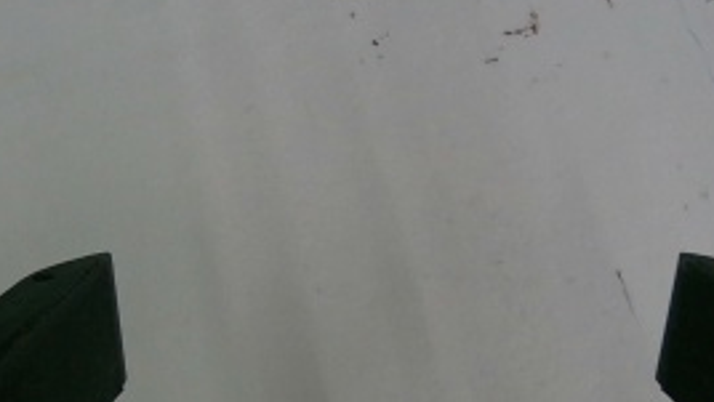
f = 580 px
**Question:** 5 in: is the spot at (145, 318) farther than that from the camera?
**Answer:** yep

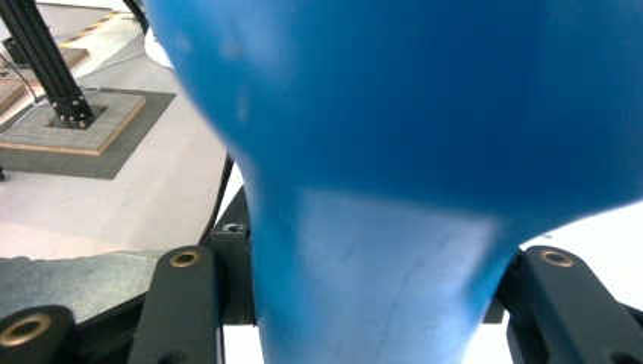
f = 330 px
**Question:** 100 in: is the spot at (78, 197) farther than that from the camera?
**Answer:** nope

